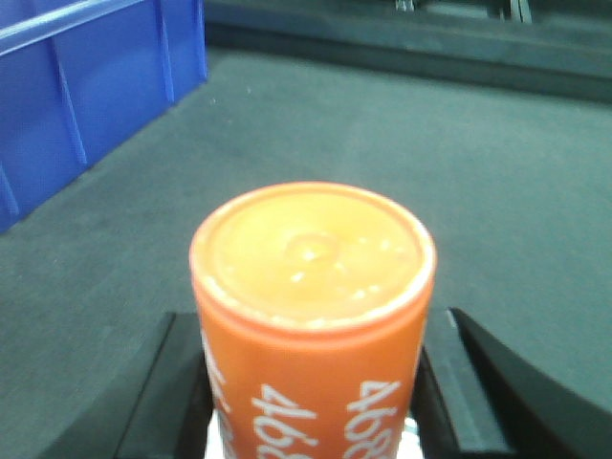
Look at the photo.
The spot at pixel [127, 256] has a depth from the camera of 43.5 cm.
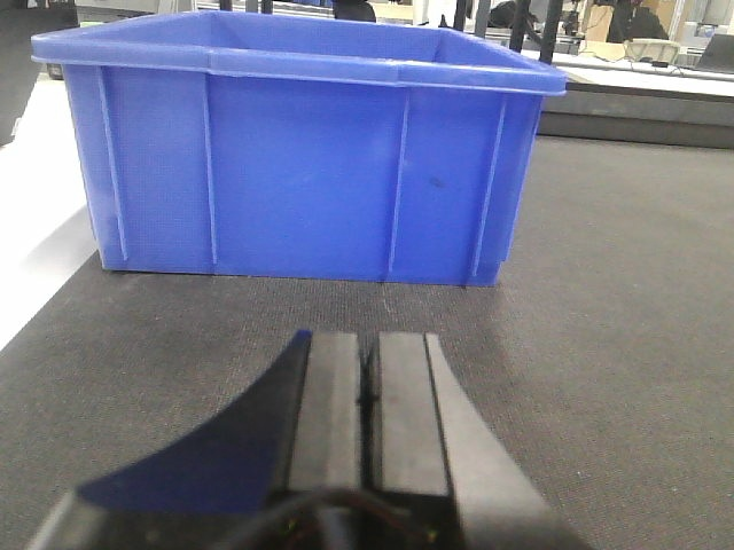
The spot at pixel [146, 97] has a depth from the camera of 38.0 cm.
